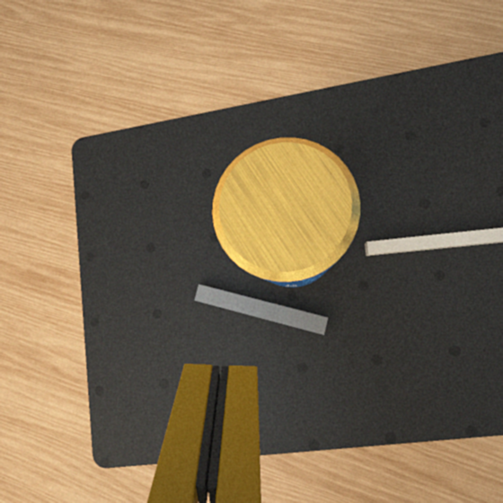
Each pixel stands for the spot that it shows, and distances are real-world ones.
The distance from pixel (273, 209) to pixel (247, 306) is 127 mm.
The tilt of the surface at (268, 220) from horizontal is 0 degrees.
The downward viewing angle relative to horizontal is 80 degrees.
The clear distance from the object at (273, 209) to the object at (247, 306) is 14 mm.
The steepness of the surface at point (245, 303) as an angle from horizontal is 1 degree.
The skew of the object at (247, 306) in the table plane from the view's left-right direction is 14 degrees.
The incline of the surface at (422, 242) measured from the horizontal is 0 degrees.
